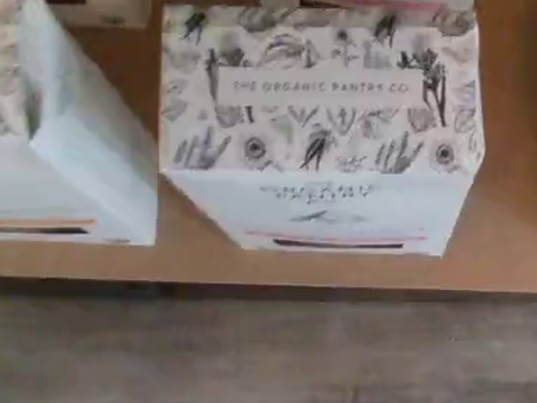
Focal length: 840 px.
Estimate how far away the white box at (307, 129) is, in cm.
31.6
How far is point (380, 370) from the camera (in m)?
0.556
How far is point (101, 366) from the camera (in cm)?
55.4
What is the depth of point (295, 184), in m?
0.328
